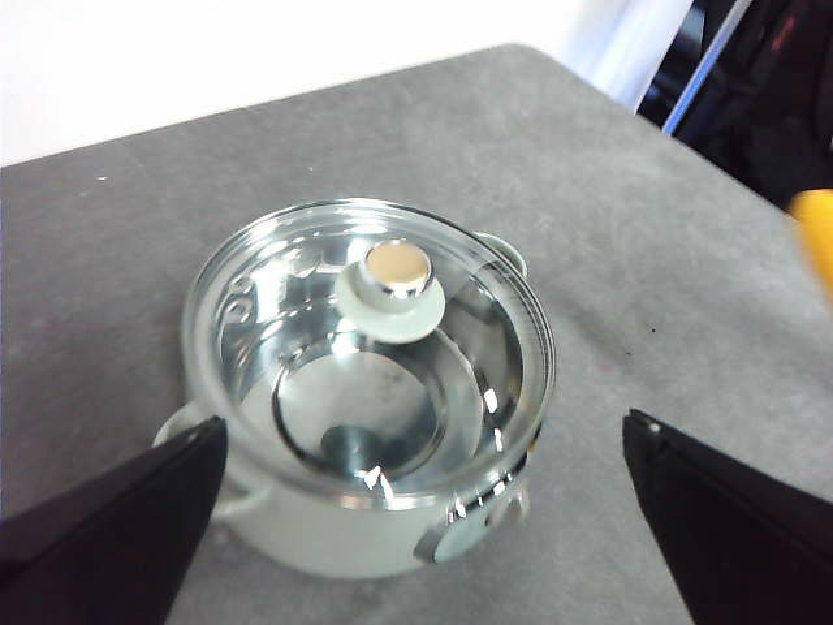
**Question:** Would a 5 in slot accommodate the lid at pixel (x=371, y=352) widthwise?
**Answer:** no

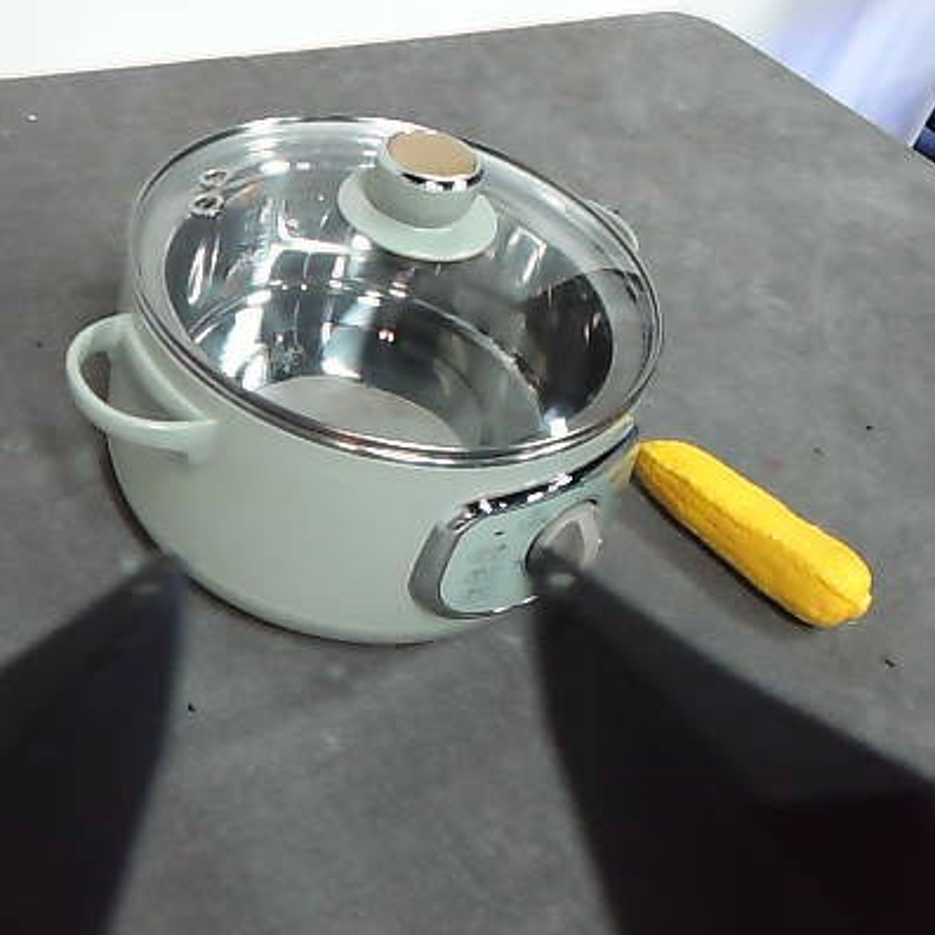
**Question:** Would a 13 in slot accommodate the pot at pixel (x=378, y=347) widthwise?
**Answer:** yes

